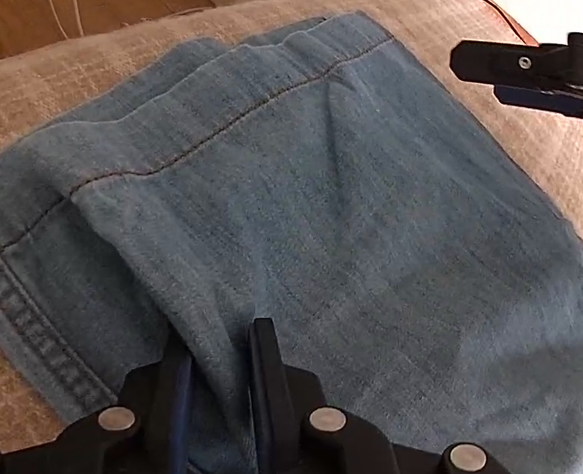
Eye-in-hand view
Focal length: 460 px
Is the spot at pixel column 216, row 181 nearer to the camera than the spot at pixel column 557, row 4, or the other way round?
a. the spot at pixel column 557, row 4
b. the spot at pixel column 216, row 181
b.
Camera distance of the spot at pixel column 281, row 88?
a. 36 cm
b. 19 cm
b.
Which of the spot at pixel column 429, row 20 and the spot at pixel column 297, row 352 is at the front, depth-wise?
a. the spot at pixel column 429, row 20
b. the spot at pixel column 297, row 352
b.
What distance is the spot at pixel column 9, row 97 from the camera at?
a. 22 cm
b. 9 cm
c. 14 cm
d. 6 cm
c.
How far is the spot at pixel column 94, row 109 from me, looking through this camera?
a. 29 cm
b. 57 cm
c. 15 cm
c.
